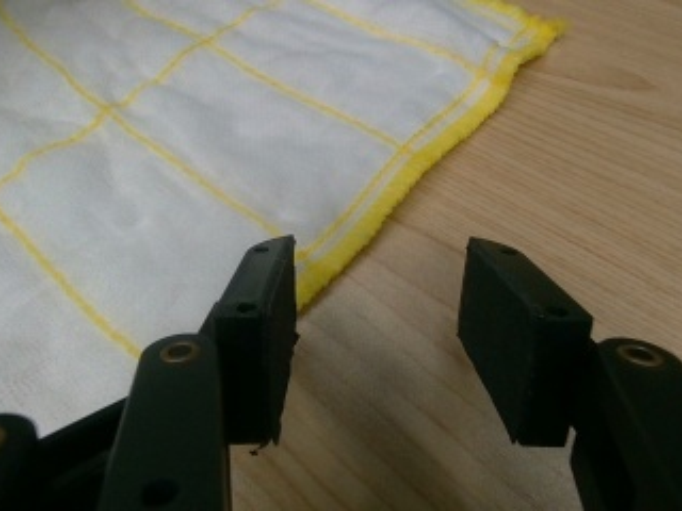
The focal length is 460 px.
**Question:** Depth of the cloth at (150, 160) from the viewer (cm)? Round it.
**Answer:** Roughly 15 cm.

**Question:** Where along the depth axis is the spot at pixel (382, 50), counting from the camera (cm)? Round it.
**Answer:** That's 17 cm.

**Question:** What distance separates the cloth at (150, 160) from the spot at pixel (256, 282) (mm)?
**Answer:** 90 mm or so.

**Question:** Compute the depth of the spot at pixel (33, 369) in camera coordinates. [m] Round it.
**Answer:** 0.11 m.

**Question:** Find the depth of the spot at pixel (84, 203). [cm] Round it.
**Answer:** Depth: 14 cm.

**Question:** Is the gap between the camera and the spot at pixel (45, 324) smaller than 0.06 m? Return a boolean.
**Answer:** False

